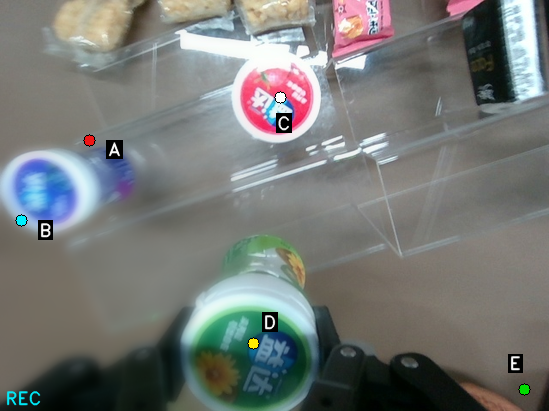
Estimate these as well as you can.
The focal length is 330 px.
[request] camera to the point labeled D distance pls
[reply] Roughly 12.2 cm.
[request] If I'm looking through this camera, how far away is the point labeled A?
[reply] Around 38.0 cm.
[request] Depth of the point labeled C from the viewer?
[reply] Depth: 20.2 cm.
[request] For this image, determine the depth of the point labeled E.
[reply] I'd say 43.0 cm.
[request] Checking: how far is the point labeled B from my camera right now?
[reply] I'd estimate 22.2 cm.
